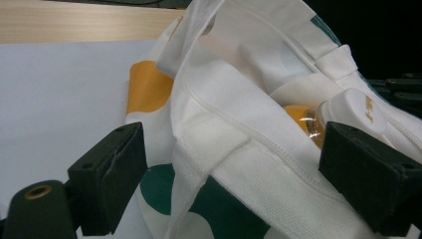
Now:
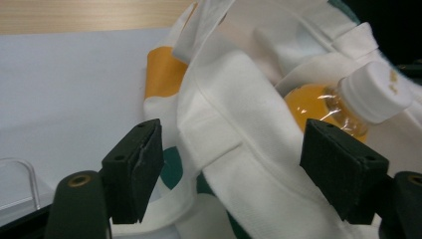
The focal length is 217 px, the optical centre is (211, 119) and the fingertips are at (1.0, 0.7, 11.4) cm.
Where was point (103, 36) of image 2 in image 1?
[84, 47]
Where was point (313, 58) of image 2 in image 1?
[296, 78]
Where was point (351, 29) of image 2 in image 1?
[333, 50]
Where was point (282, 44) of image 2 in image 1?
[266, 61]
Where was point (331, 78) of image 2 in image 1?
[313, 100]
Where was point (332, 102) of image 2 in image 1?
[313, 125]
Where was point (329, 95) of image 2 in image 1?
[310, 118]
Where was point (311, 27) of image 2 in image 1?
[294, 45]
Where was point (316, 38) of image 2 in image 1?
[300, 56]
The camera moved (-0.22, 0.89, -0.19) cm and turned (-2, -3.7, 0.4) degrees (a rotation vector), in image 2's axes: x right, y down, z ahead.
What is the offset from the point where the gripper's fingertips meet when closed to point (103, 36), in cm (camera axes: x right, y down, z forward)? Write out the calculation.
Same point in image 1: (84, 47)
Lens distortion: small
Without the rotation = (84, 47) rotated by (2, 3.7, -0.4) degrees = (100, 42)
Shift in y = 42 - 36 = 6 px, too small to triangulate
Estimated depth: about 26.6 cm
Right of the camera: about -13.4 cm
Down from the camera: about -10.3 cm
Offset = (right, down, depth) - fingertips = (-13.4, -10.3, 26.6) - (1.0, 0.7, 11.4) = (-14.4, -11.0, 15.2) cm
Between the fingers? no
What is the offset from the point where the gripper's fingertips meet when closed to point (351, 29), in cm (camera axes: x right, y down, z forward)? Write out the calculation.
Same point in image 1: (333, 50)
Lens distortion: small
Without the rotation = (333, 50) rotated by (2, 3.7, -0.4) degrees = (353, 38)
Shift in y = 38 - 29 = 9 px, too small to triangulate
Estimated depth: about 16.0 cm
Right of the camera: about 10.5 cm
Down from the camera: about -6.7 cm
Offset = (right, down, depth) - fingertips = (10.5, -6.7, 16.0) - (1.0, 0.7, 11.4) = (9.5, -7.4, 4.6) cm
Between the fingers? no
